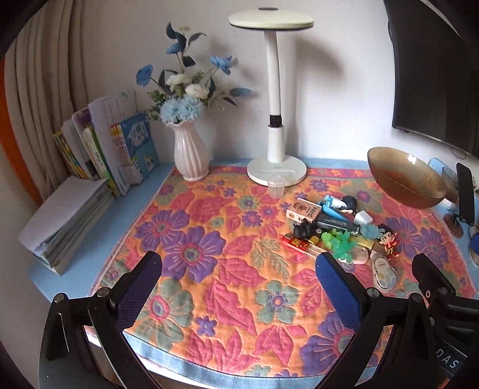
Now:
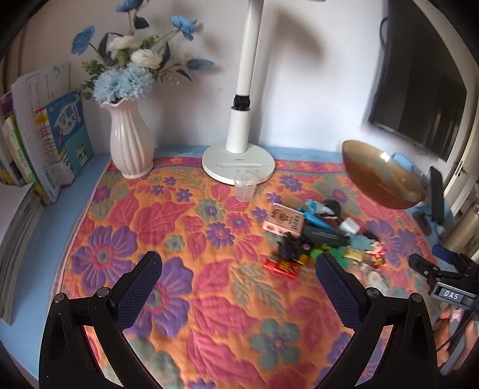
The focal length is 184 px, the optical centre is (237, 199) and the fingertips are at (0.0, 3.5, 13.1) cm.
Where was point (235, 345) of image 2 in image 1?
[242, 295]
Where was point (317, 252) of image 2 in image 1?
[327, 236]
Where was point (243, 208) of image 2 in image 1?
[274, 202]
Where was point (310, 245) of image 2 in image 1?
[322, 230]
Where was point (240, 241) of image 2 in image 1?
[266, 224]
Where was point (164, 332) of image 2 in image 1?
[193, 278]
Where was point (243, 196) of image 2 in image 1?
[274, 193]
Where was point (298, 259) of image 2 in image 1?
[309, 239]
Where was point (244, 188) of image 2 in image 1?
[275, 187]
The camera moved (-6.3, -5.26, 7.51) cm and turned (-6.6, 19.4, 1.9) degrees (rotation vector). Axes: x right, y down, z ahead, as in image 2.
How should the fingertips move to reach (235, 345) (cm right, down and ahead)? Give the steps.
Match in image 1: (242, 295)
Lens distortion: too large to triangulate
Estimated depth ≈ 15.0 cm
Right of the camera ≈ -0.2 cm
Down from the camera ≈ 15.4 cm
From the fingertips = (right, down, depth) - fingertips = (-0.2, 15.4, 15.0) - (0.0, 3.5, 13.1) = (-0.2, 11.9, 1.9) cm
Is that point where the fingertips would close? no
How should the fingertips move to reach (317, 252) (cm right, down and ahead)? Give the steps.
Match in image 1: (327, 236)
Lens distortion: significant, but it mostly cancels in the depth
Without the rotation = (327, 236) rotated by (6.6, -19.4, -1.9) degrees = (258, 210)
Parallax in x = 258 - 317 = -59 px
Pixels from centre = 258 - 237 = 21 px
Depth = (focal length × move right - pixels from centre × move ahead) / parallax = (184 × (-6.3) - 21 × 7.51) / (-59) = (-1159.2 - 157.71) / (-59) = -1316.91 / (-59) = 22.3 cm
Right of the camera ≈ 10.7 cm
Down from the camera ≈ 7.1 cm
From the fingertips = (right, down, depth) - fingertips = (10.7, 7.1, 22.3) - (0.0, 3.5, 13.1) = (10.7, 3.6, 9.2) cm
Is that point where the fingertips would close? no
